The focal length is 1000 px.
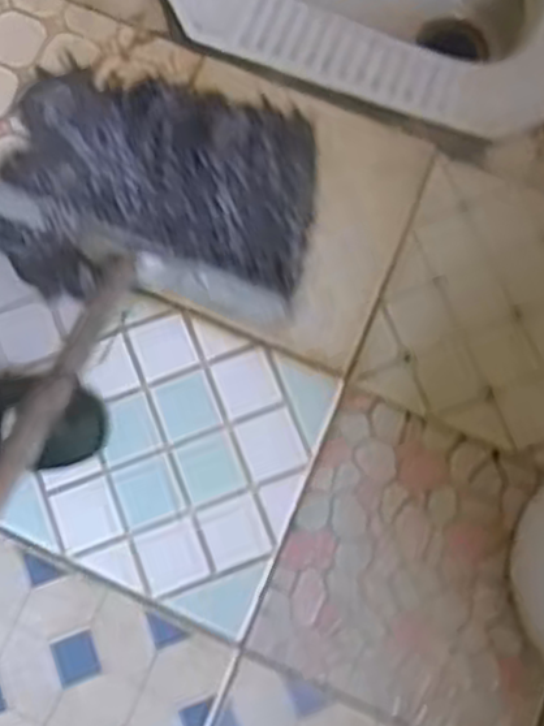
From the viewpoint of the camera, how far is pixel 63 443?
107.1 centimetres

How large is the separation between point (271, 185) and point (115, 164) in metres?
0.18

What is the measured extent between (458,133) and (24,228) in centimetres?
52.5

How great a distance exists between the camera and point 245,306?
112.9 cm

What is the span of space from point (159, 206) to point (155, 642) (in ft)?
1.51

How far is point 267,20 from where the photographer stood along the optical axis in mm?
1202

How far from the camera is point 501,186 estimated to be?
1.19m

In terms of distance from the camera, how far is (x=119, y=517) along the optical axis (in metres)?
1.09

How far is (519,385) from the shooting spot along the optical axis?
1142 mm

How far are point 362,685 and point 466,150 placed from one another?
0.60m

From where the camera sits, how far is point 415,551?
1110mm

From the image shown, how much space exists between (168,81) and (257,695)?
2.249ft

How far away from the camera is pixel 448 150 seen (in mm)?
1195

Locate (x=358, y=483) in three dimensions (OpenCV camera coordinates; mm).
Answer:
(91, 126, 1119)

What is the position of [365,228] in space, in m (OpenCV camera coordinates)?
(0.107, -0.155, 1.163)

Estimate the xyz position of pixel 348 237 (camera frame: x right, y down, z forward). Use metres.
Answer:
(0.087, -0.144, 1.160)

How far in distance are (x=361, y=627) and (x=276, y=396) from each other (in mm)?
250

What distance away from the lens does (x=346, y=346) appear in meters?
1.14
